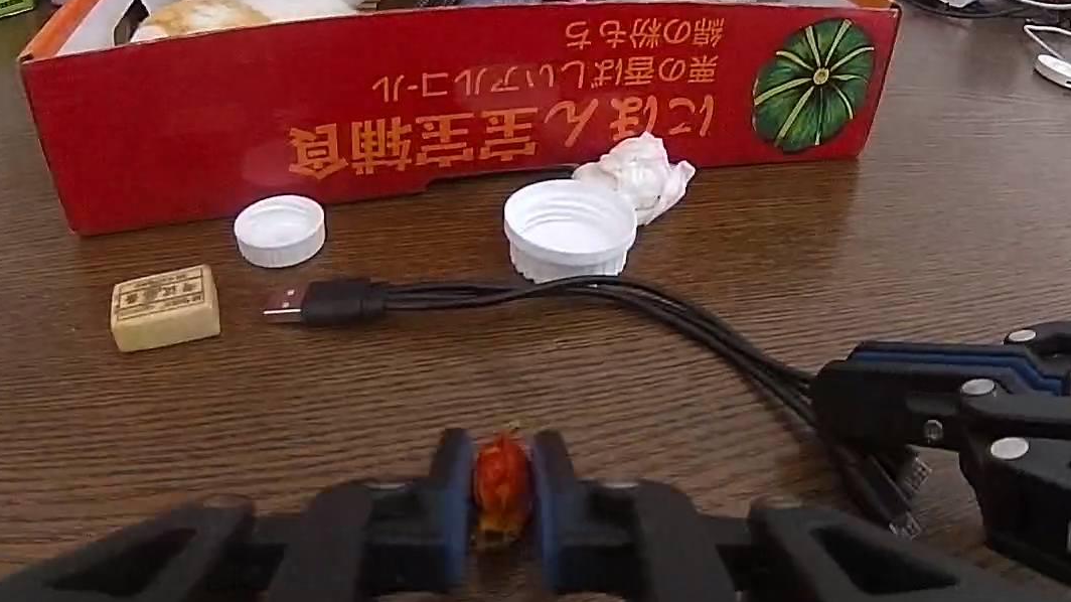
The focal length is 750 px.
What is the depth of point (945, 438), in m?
0.132
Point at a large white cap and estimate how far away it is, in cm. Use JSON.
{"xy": [570, 230], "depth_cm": 22.7}
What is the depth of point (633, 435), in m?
0.183
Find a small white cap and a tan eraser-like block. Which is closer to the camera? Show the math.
Small white cap: at (281, 230), depth ~ 23.4 cm
Tan eraser-like block: at (163, 308), depth ~ 19.8 cm
Depths: 19.8 < 23.4
Answer: tan eraser-like block
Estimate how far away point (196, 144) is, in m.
0.232
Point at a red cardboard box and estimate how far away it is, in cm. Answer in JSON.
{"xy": [448, 116], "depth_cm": 24.8}
